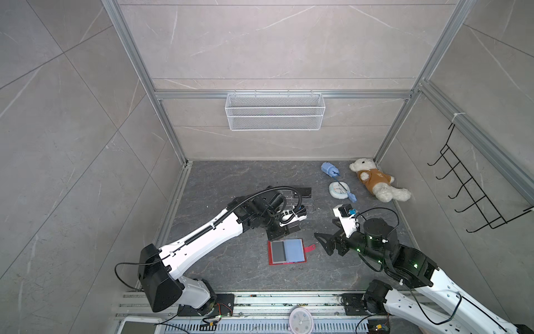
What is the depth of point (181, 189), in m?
1.119
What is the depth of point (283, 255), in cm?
86.7
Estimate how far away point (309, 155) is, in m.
1.249
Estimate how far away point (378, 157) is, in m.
1.244
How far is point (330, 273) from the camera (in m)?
0.827
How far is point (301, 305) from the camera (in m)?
0.762
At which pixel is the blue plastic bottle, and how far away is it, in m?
(328, 167), 1.115 m
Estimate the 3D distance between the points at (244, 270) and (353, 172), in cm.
76.3
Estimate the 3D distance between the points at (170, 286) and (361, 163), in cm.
104.5
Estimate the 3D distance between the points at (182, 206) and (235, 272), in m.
0.442
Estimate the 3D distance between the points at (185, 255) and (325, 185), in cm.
84.7
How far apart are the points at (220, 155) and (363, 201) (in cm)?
85.8
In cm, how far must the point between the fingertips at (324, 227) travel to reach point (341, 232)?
9.5
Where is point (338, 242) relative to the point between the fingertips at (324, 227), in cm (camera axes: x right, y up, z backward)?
1.5, -1.9, 10.1
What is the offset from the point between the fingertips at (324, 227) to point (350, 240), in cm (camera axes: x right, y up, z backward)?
5.1, -1.4, 10.2
